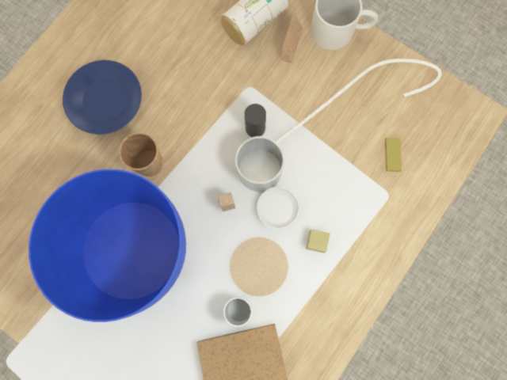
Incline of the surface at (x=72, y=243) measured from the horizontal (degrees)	72
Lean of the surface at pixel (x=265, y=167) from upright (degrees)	90
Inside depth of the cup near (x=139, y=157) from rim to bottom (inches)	3.1
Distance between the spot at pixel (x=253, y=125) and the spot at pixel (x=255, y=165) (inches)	3.4
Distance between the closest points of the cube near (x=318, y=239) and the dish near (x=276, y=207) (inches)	1.2
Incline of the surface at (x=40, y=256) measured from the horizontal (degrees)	88
